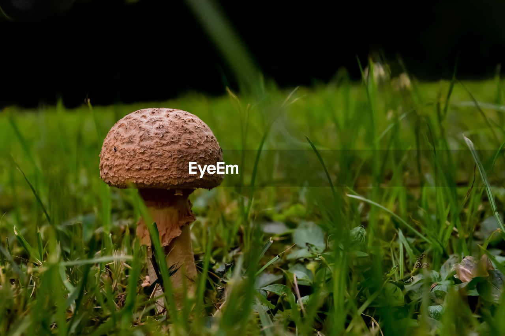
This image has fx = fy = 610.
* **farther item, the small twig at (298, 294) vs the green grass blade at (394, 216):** green grass blade
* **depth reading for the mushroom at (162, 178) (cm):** 30
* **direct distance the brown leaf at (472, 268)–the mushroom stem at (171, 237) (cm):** 15
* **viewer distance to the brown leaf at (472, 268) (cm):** 30
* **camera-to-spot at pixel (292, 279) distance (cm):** 33
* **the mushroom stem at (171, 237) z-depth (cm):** 33
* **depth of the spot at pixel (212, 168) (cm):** 31
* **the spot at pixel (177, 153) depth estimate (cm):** 30
